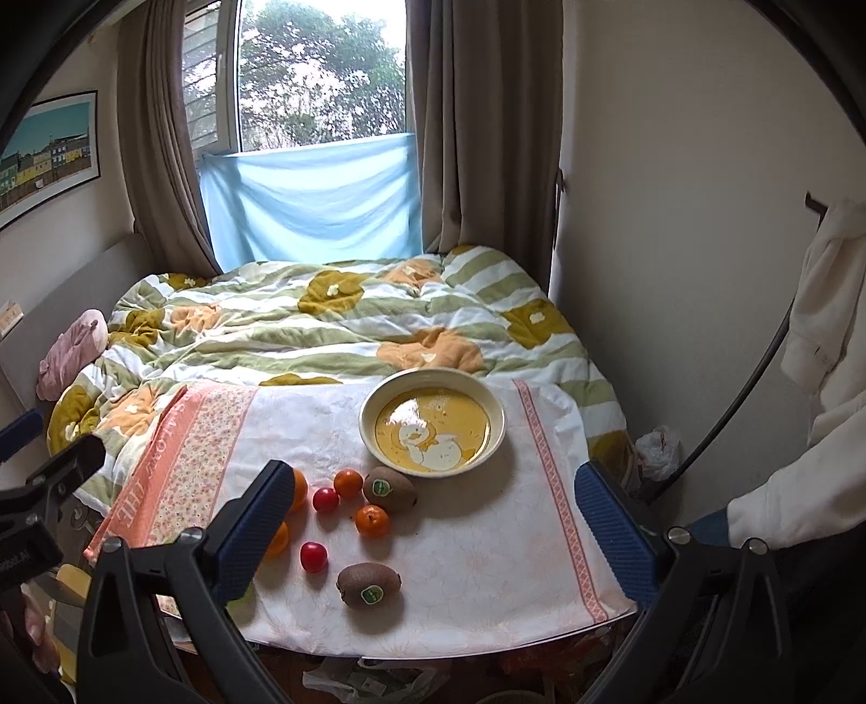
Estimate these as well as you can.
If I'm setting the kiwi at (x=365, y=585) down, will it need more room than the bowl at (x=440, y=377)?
no
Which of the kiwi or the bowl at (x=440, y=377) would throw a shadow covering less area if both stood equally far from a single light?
the kiwi
